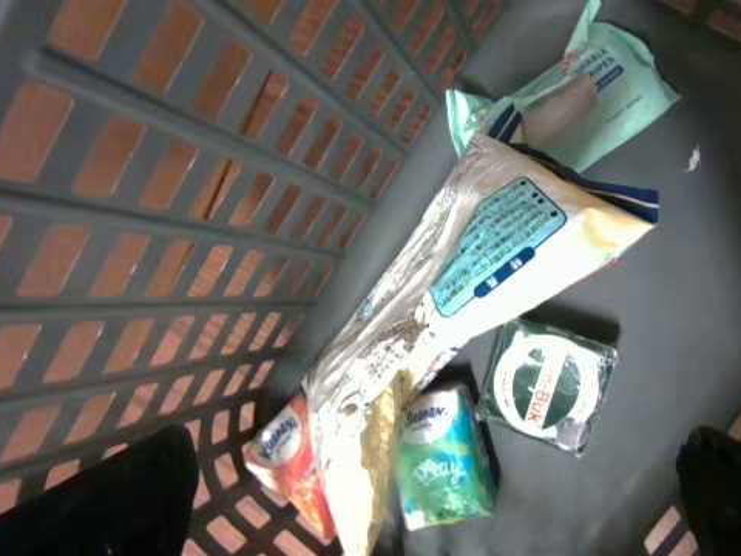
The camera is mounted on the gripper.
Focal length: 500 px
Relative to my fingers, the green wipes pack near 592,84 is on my right.
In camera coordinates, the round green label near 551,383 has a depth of 10.8 inches.
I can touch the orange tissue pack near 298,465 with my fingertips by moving 3.1 inches to the left, 6.1 inches down and 5.7 inches forward.
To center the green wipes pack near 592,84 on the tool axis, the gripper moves 3.5 inches to the right and 1.9 inches up.
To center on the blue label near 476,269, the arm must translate right.
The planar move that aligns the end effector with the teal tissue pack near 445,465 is 0.3 inches to the right and 5.7 inches down.
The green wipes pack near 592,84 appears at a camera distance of 10.9 inches.
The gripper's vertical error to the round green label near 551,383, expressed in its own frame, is 4.0 inches down.
